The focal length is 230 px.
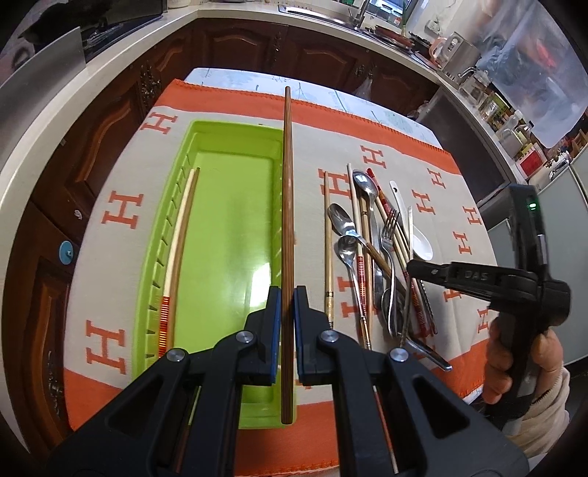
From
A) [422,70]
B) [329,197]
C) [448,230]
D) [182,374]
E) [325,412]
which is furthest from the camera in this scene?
[422,70]

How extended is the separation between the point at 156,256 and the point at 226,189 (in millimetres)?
114

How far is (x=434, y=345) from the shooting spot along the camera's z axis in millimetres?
220

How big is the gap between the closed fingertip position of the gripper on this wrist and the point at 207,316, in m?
0.098

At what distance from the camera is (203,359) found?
0.066 meters

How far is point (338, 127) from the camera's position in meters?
0.367

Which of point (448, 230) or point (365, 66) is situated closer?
point (448, 230)

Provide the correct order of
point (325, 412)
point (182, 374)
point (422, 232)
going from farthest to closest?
point (422, 232) > point (325, 412) > point (182, 374)

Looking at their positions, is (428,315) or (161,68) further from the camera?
(161,68)

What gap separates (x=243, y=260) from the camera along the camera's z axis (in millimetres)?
217

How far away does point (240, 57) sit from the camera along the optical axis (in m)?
0.682

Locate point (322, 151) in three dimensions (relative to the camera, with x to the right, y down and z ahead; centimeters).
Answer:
(5.1, -11.9, 32.3)

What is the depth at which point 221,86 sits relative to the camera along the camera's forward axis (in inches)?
14.31

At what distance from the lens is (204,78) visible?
1.212 ft

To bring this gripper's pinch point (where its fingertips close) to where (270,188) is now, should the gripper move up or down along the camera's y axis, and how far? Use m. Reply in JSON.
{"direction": "up", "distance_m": 0.085}

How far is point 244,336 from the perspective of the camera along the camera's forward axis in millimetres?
75

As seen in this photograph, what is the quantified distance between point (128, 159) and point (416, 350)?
42.8cm

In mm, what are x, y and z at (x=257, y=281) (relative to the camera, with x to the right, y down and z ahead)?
(-29, 49, 210)

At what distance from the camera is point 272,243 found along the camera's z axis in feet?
0.749

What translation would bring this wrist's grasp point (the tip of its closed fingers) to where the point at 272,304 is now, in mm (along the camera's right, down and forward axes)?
(-7, -1, -31)

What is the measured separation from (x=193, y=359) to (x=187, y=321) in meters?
0.128

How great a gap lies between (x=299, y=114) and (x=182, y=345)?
0.374 meters

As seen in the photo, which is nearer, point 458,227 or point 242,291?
point 242,291

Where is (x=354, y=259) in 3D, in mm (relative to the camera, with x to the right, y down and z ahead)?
(75, 32, 248)

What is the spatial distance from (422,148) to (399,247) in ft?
1.064

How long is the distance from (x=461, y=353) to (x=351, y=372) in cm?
31.8

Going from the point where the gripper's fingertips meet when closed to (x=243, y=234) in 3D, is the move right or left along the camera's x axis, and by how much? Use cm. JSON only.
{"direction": "left", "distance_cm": 4.6}
